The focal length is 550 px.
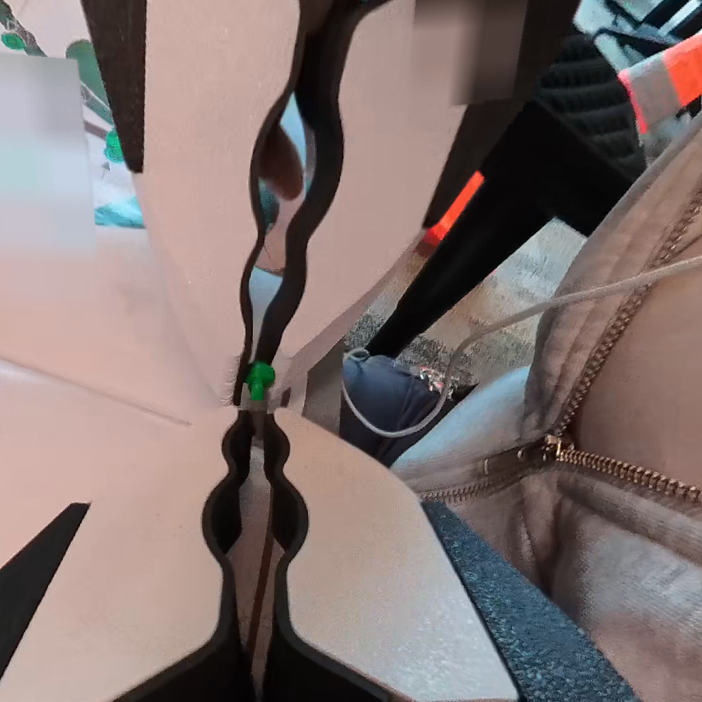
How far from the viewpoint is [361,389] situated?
0.359 meters

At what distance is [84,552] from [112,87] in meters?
0.080

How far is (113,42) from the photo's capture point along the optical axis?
0.097 meters

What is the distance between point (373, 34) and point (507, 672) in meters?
0.105

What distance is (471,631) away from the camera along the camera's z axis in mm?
70

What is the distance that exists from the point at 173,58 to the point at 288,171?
0.175 ft

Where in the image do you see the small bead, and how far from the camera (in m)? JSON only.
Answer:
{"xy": [258, 378], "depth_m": 0.128}

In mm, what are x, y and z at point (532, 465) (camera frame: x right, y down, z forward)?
(57, 40, 189)

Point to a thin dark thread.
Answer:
(262, 575)

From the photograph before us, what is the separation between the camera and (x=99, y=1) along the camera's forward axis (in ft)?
0.312

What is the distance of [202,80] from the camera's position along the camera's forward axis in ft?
0.338

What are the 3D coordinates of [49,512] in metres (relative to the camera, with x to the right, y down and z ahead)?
(-0.071, 0.038, 0.113)

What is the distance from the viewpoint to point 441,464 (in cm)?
23.2

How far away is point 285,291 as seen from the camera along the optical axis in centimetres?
12.8

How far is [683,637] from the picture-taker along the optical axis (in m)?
0.124
